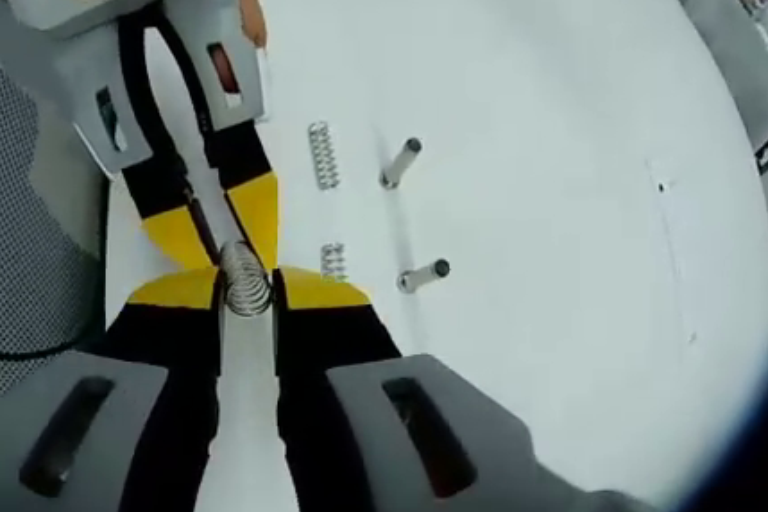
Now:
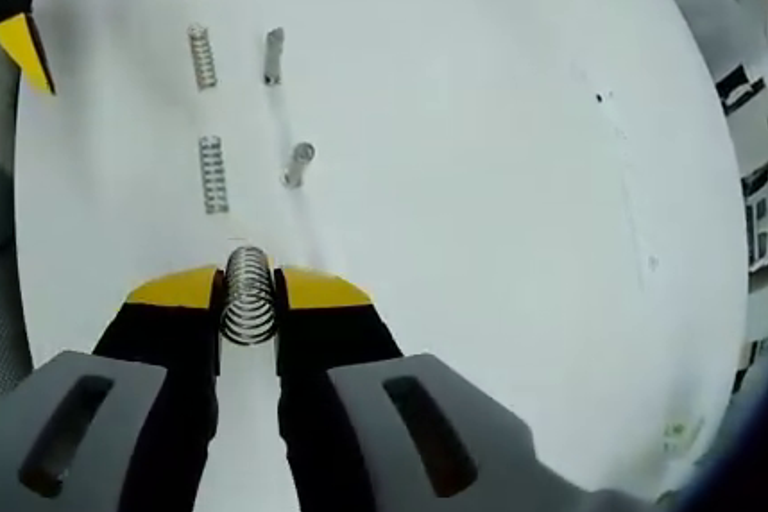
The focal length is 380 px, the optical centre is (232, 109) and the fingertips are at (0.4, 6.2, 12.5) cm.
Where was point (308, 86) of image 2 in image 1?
[424, 190]
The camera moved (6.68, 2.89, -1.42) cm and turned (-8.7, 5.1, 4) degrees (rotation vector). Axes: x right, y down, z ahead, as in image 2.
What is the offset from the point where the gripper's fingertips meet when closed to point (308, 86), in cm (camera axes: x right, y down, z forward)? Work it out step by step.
In image 1: (424, 190)
Lens distortion: too large to triangulate
Depth by eye ≈ 29.5 cm
Right of the camera = (x - centre x) × depth / focal length = (308 - 232) × 29.5 / 380 = 5.9 cm
Down from the camera = (y - centre y) × depth / focal length = (86 - 109) × 29.5 / 380 = -1.8 cm
From the fingertips = (right, down, depth) - fingertips = (5.9, -1.8, 29.5) - (0.4, 6.2, 12.5) = (5.5, -8.0, 17.0) cm
Between the fingers? no
